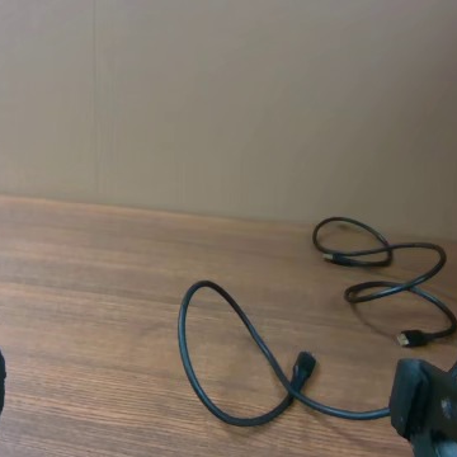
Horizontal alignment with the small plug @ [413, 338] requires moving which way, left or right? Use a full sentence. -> Relative to my fingers, the small plug @ [413, 338] is on my right.
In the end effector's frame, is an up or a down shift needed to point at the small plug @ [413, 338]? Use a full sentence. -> To aim directly at the small plug @ [413, 338], the end effector must shift, in its own frame, down.
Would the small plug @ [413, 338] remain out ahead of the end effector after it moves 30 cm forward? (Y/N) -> N
